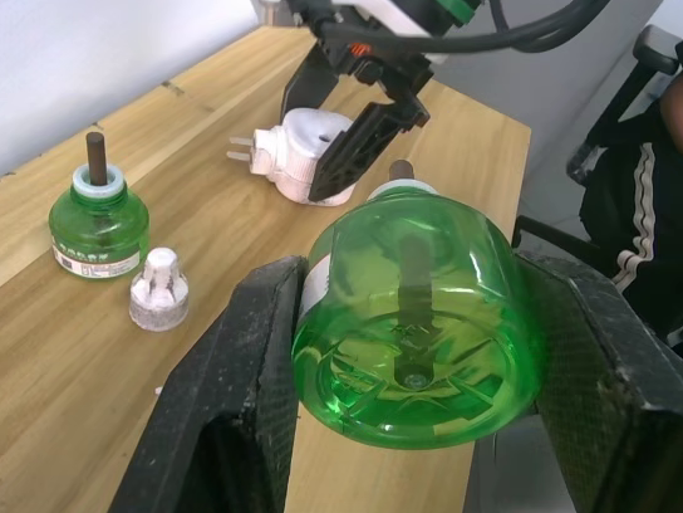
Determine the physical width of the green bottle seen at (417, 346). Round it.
0.04 m
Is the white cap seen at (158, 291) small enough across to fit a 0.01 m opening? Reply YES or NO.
NO
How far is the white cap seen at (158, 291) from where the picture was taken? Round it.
0.24 m
